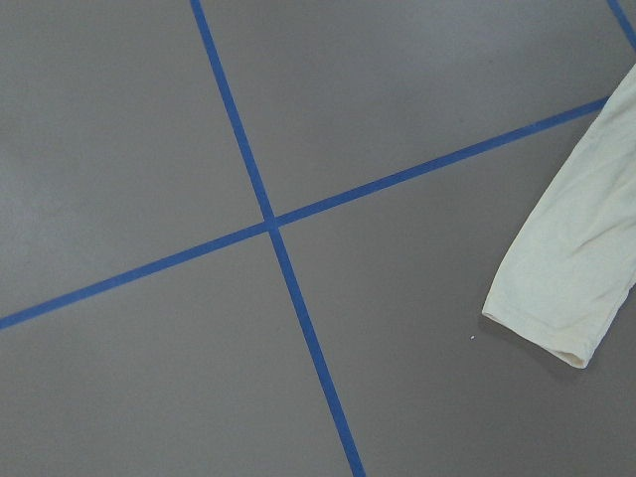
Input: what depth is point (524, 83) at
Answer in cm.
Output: Approx. 45.4 cm
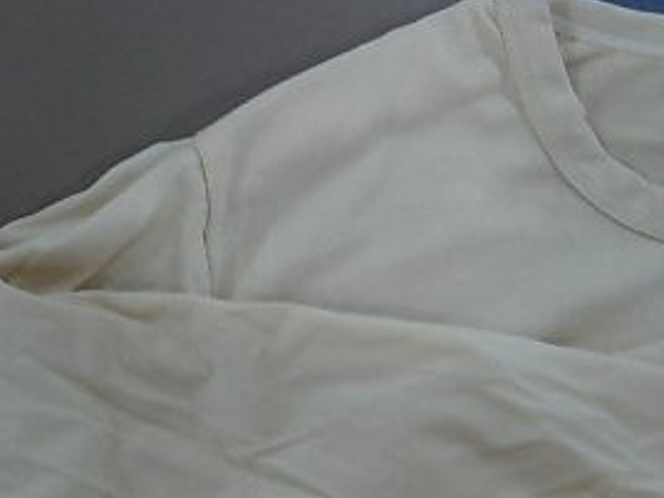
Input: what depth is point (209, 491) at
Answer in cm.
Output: Approx. 34.7 cm
